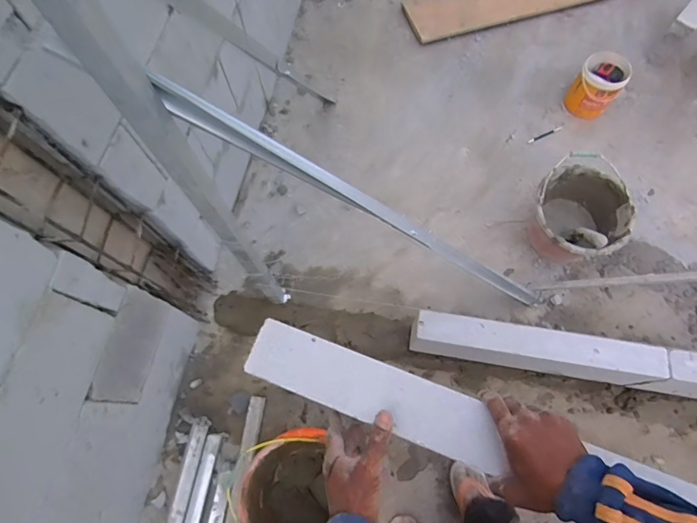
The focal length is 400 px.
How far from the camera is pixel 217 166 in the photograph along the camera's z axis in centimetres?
125.5

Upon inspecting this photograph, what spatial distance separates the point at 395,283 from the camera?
1314 mm

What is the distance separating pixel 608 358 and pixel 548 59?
134.9 cm

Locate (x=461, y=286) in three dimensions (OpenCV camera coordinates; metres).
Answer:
(0.366, 0.080, 1.293)

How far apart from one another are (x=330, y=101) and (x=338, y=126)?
97 mm

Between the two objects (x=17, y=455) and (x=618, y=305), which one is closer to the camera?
(x=17, y=455)

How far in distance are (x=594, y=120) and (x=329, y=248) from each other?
3.783 feet

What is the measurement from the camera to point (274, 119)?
158.7 centimetres

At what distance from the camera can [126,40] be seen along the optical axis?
0.801m

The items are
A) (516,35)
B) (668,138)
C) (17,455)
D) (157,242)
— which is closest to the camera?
(17,455)

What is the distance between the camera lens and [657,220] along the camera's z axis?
1.401 metres

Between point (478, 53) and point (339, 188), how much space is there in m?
1.410

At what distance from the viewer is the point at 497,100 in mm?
1627

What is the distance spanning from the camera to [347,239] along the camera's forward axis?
1396 mm

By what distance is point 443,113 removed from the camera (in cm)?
160.0

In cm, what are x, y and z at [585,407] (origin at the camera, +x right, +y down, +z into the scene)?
(68.8, 42.4, 116.2)

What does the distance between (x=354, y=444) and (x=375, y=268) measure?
0.839 m

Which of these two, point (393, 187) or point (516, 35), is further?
point (516, 35)

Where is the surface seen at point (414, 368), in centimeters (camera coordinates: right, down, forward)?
(19.8, 32.1, 119.6)

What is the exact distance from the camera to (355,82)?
1645 mm

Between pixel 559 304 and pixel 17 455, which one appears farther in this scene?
pixel 559 304

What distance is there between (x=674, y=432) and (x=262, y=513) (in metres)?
1.158

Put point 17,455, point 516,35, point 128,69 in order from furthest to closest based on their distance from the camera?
point 516,35, point 17,455, point 128,69
